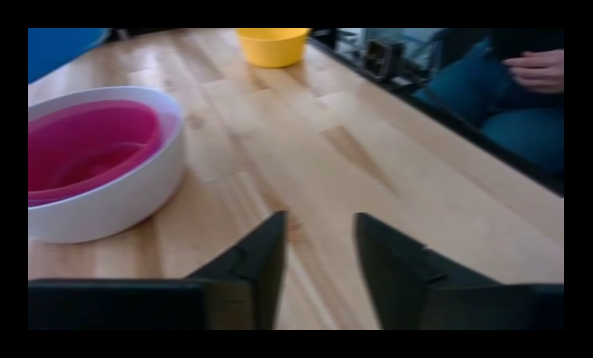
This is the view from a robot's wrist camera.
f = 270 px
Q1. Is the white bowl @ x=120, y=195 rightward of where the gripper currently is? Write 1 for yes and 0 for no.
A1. 0

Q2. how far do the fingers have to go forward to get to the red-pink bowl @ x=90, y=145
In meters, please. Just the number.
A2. 0.162

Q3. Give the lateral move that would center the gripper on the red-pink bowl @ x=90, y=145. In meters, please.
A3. left by 0.215

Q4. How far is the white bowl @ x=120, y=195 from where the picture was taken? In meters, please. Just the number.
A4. 0.188

